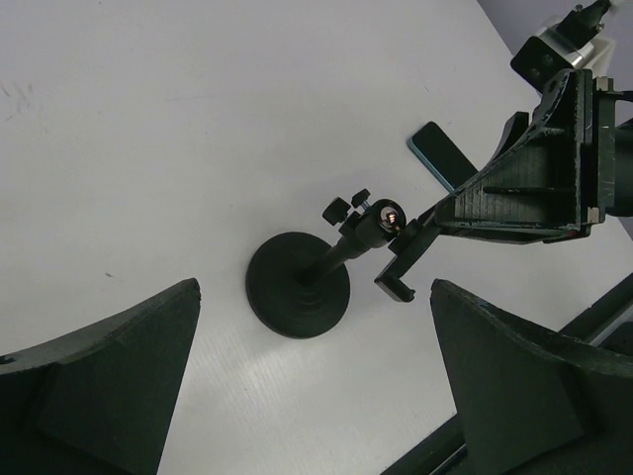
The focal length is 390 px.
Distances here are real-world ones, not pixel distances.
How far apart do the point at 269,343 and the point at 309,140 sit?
0.251 m

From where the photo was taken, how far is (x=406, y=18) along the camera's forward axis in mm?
663

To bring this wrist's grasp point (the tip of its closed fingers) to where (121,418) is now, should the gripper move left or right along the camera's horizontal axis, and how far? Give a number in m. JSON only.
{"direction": "left", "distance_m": 0.045}

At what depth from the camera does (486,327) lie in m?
0.100

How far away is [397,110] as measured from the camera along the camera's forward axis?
56.6cm

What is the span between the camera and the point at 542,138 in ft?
0.770

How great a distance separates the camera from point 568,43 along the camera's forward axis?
26.1cm

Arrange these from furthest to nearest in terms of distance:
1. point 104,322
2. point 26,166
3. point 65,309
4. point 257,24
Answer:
point 257,24
point 26,166
point 65,309
point 104,322

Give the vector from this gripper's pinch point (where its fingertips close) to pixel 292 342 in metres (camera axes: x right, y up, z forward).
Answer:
(-0.025, -0.080, 0.231)

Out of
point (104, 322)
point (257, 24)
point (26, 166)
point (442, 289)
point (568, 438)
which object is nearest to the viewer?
point (568, 438)

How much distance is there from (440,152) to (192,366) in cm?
43.2

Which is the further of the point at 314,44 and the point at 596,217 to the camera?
the point at 314,44

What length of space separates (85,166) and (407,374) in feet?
1.266

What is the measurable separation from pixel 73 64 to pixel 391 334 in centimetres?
43.9

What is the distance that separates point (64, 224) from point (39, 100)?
13.2 cm

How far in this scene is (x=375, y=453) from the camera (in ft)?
1.223

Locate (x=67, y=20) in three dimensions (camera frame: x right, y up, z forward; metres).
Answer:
(-0.270, 0.239, 0.411)

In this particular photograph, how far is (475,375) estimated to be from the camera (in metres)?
0.107

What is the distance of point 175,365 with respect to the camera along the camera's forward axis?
124mm

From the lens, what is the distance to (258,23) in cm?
52.0

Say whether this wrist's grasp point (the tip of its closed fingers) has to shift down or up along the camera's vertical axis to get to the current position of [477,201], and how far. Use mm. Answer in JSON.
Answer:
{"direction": "up", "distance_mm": 43}

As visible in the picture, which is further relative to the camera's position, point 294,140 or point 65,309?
point 294,140

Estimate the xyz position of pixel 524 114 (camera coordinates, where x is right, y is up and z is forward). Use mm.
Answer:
(156, 98, 292)

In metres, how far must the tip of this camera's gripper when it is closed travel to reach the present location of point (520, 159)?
0.169

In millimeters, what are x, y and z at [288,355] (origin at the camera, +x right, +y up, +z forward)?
(-30, -108, 374)

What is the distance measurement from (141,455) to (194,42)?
484mm

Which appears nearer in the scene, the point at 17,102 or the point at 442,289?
the point at 442,289
